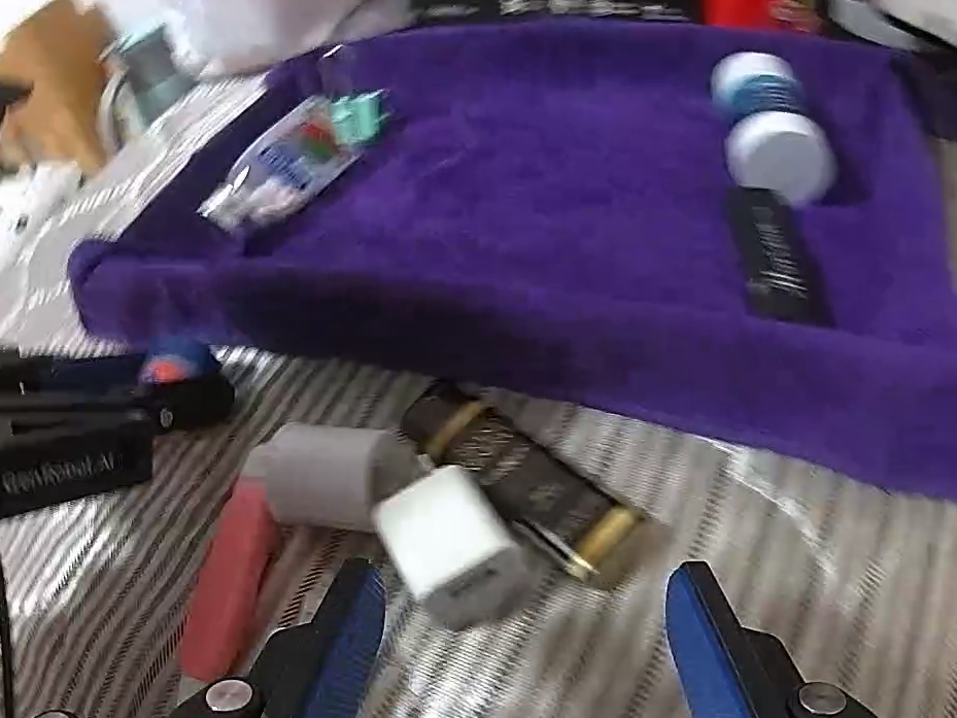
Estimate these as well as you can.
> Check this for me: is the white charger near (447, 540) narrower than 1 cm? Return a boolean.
false
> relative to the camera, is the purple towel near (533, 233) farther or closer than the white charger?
farther
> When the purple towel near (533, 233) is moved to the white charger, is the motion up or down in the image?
down
